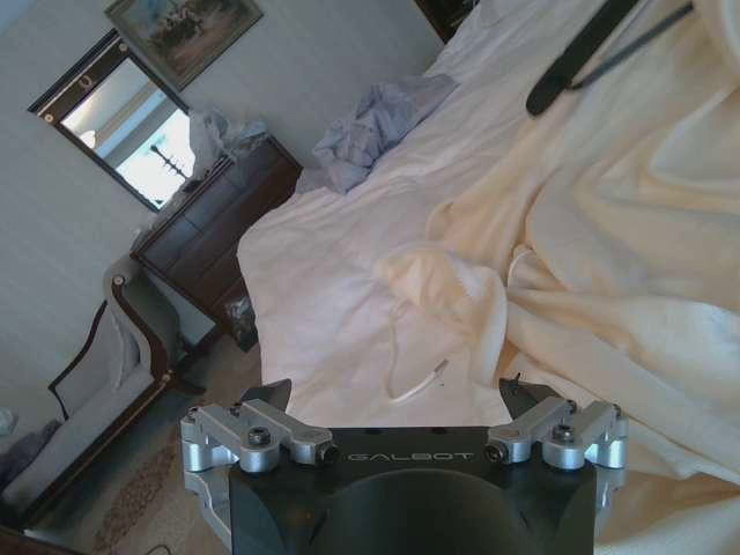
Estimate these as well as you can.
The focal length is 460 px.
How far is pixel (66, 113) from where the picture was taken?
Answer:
278.5 centimetres
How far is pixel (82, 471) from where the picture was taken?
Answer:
267.5 centimetres
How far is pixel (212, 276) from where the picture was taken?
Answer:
287.8 centimetres
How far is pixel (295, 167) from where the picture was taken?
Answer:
288.4 centimetres
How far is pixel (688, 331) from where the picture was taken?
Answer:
20.7 centimetres
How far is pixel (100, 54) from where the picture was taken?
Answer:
276.8 centimetres
